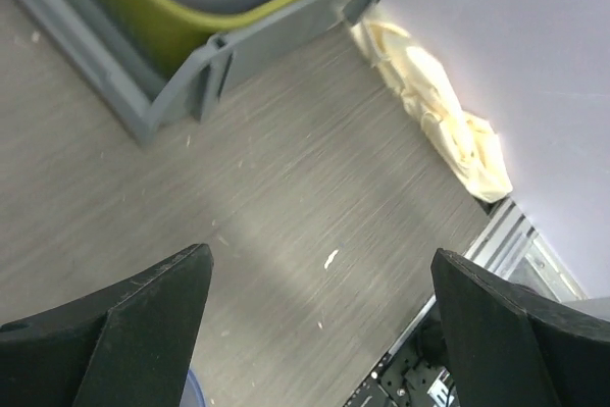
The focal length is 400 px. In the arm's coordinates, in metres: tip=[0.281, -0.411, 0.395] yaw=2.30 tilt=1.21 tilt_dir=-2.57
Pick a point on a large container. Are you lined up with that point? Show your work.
Large container: pixel (222, 49)
Going straight down, the gripper lands at: (198, 304)
Gap right in the image ~ -0.023 m (measured parallel to the ground, though from here the point appears right of the landing spot)
Gap up in the image ~ 0.225 m
Image right, in the arm's axes = (cos(yaw), sin(yaw)) = (cos(2.30), sin(2.30)) = (-0.666, 0.746)
Image up, in the arm's axes = (-sin(yaw), cos(yaw)) = (-0.746, -0.666)
Move = gap right * image right + gap up * image up = -0.023 * (-0.666, 0.746) + 0.225 * (-0.746, -0.666) = (-0.153, -0.167) m
Target = tip + move = (0.281, -0.411) + (-0.153, -0.167) = (0.128, -0.578) m
Length of the move = sqrt((-0.153)**2 + (-0.167)**2) = 0.226 m
Lined up (within 0.02 m)? 0.226 >= 0.02, so no
